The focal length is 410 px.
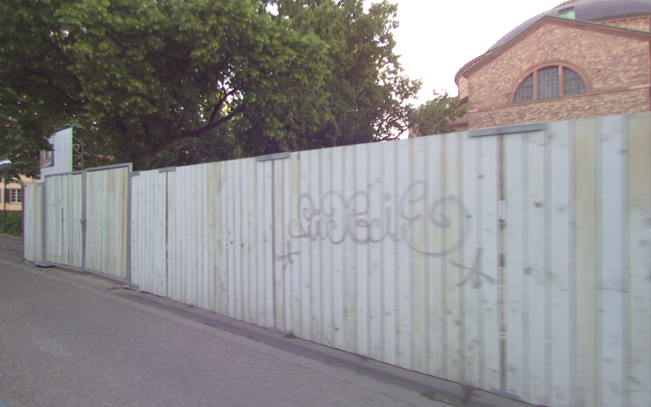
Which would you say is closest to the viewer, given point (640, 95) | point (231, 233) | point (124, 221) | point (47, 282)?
point (231, 233)

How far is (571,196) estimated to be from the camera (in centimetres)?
286

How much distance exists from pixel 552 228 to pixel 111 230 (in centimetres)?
749

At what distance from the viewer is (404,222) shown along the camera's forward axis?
362cm

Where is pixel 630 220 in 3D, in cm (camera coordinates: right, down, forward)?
(193, 10, 264)

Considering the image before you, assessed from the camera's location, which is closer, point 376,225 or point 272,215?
point 376,225

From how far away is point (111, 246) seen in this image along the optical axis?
7.71 meters

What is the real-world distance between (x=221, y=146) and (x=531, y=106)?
32.4 meters

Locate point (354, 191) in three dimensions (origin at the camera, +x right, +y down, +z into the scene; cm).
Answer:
(27, -11, 397)

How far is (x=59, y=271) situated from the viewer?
953 cm

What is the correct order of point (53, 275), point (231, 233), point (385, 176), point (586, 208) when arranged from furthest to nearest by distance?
1. point (53, 275)
2. point (231, 233)
3. point (385, 176)
4. point (586, 208)

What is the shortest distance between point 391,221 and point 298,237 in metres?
1.16

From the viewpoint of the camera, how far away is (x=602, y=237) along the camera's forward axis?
2732mm

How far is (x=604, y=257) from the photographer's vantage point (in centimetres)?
274

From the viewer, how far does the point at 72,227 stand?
893 centimetres

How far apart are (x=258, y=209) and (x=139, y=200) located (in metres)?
3.17

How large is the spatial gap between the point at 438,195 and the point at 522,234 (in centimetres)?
70

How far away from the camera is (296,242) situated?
4457 mm

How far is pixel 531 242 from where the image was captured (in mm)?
3015

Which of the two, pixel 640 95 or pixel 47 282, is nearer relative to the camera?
pixel 47 282

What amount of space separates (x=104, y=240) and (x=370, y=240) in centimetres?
626

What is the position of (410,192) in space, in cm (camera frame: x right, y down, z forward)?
(75, -10, 363)

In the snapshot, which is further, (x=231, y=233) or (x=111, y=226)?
(x=111, y=226)
